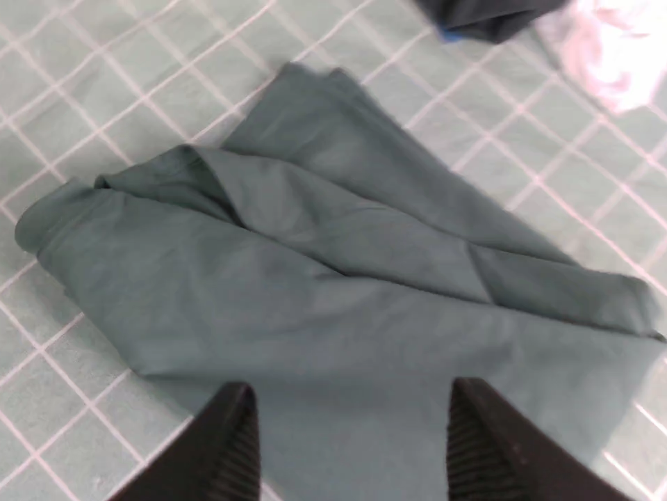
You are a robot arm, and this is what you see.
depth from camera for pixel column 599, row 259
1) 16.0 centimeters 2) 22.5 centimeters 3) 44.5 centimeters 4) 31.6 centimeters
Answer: 3)
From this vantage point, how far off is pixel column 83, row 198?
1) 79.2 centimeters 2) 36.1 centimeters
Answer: 2)
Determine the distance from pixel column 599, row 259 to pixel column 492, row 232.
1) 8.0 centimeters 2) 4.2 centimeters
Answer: 1)
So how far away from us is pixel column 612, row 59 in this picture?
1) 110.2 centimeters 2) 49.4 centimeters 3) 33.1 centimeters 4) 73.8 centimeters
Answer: 2)
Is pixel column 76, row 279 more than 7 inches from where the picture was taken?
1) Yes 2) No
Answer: 1)
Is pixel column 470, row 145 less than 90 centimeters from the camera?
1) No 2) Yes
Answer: 2)
